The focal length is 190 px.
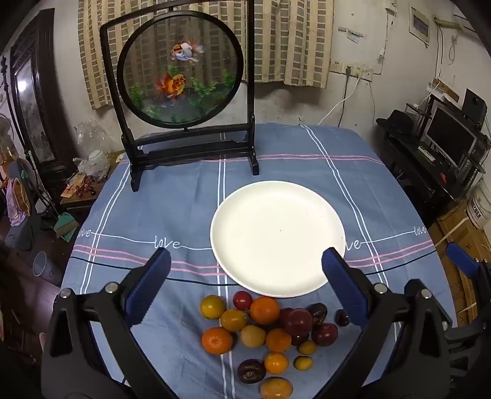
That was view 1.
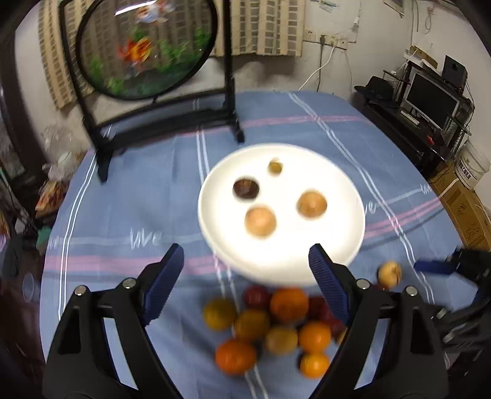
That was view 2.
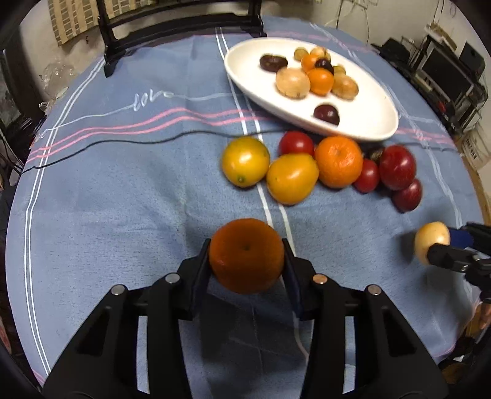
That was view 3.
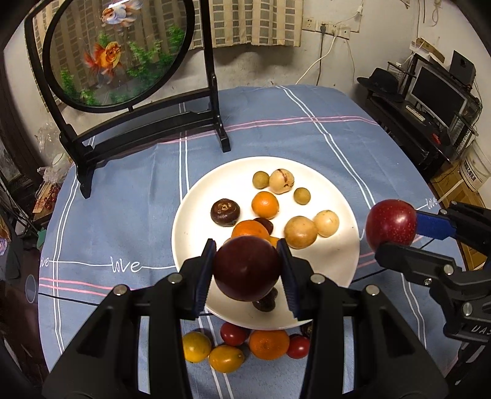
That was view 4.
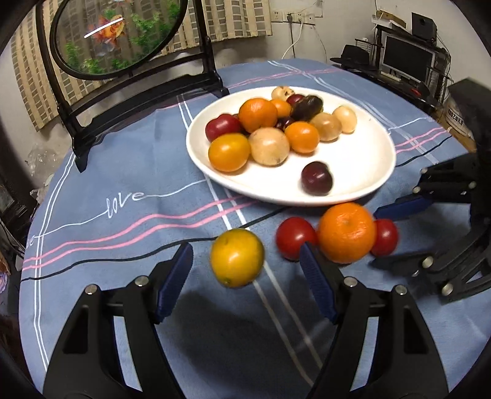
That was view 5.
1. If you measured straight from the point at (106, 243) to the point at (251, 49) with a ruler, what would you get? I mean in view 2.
99.6 cm.
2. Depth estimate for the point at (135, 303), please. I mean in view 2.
6.2 cm.
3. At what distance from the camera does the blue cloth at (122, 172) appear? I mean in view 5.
22.8 cm.
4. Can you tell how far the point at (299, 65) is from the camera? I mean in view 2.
89.3 cm.
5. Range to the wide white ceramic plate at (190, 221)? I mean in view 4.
25.4 cm.
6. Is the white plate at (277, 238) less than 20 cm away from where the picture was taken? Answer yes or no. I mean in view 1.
No.
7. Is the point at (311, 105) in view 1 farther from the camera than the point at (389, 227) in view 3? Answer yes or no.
Yes.
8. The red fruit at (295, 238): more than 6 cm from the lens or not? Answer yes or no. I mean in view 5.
Yes.
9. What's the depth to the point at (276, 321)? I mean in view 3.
10.8 cm.
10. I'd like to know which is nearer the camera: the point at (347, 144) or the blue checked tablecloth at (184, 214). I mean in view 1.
The blue checked tablecloth at (184, 214).
